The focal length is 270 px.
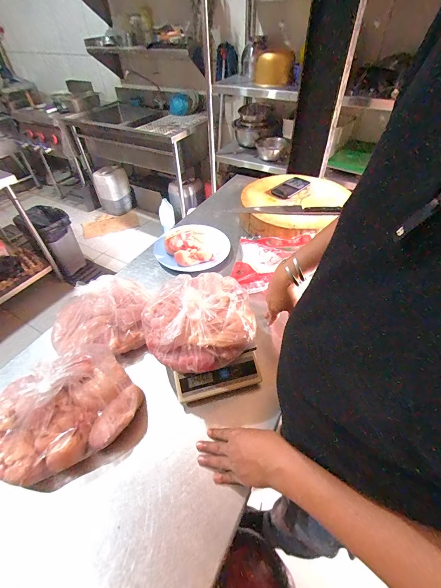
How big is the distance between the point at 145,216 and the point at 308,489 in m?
2.60

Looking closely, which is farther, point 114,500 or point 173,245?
point 173,245

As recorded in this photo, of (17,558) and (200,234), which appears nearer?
(17,558)

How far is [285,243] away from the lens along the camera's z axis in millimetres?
831

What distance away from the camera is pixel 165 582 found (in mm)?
376

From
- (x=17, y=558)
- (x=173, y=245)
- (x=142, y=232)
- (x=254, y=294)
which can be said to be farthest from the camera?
(x=142, y=232)

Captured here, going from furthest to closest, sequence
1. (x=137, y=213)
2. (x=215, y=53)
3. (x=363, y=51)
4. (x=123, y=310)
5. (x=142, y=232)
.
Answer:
(x=137, y=213) > (x=142, y=232) > (x=215, y=53) > (x=363, y=51) > (x=123, y=310)

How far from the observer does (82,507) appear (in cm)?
43.8

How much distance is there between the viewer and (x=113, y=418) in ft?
1.61

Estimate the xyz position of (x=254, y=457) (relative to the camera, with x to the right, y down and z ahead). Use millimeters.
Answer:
(49, 233, 392)

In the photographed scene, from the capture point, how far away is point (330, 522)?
1.030ft

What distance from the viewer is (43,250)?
1755 mm

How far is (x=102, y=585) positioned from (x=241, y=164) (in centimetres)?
196.0

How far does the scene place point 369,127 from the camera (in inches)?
60.77

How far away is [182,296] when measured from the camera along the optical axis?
0.53 meters

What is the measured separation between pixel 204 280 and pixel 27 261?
170.5 cm

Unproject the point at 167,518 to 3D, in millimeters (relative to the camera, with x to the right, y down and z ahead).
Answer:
(-82, 350, 427)

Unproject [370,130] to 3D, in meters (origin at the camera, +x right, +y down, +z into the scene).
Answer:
(0.853, -0.928, 1.558)

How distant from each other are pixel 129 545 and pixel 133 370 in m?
0.29

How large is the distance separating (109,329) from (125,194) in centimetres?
226.9

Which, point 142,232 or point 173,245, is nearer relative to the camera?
point 173,245

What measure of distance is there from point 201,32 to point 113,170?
1295mm

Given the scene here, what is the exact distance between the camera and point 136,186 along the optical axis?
2.57 metres
